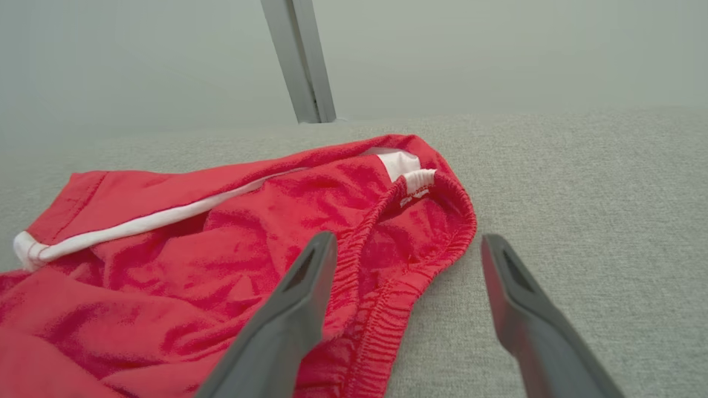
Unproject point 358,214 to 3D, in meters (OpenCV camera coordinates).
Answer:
(0.003, 0.010, 0.213)

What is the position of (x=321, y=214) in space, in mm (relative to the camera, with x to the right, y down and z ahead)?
(-19, 9, 222)

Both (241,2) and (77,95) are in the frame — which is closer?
(241,2)

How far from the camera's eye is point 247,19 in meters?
0.620

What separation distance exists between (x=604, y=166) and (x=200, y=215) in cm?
27.5

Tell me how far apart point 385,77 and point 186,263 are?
20.15 inches

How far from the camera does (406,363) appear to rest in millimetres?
156

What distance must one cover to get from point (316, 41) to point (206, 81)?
218 millimetres

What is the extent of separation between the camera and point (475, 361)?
0.151 meters

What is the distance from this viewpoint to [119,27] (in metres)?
0.660

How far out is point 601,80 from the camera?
1.869ft

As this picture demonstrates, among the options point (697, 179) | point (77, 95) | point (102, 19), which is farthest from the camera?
point (77, 95)

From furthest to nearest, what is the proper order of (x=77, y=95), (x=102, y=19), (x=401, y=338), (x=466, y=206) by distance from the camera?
(x=77, y=95), (x=102, y=19), (x=466, y=206), (x=401, y=338)

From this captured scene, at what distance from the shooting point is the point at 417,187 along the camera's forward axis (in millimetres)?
210

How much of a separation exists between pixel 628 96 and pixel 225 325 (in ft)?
2.304

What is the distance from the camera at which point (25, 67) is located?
0.735m

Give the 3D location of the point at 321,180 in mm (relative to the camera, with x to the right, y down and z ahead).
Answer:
(-19, -11, 230)

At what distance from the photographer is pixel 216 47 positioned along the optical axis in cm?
65.5

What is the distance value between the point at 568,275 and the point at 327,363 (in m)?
0.127

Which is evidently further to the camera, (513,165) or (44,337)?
(513,165)

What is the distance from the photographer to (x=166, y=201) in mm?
237

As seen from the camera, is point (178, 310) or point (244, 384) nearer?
point (244, 384)

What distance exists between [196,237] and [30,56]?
0.759m
